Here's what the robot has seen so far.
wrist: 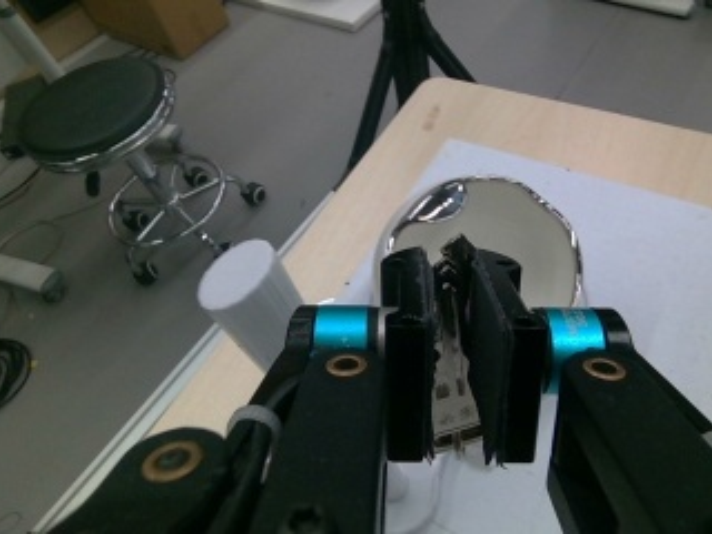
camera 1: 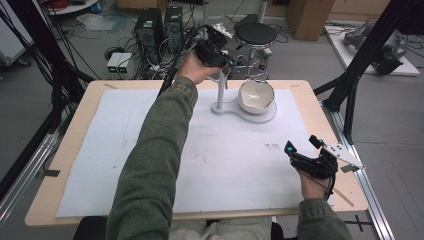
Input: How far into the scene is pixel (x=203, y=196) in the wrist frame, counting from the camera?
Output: Approx. 4.7 feet
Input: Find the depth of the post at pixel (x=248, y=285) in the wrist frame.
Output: Approx. 0.3 feet
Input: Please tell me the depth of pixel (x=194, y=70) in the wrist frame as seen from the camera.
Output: Approx. 6.4 feet
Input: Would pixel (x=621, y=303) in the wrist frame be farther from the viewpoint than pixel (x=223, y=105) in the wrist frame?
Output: No
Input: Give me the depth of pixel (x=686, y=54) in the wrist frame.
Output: Approx. 4.7 feet
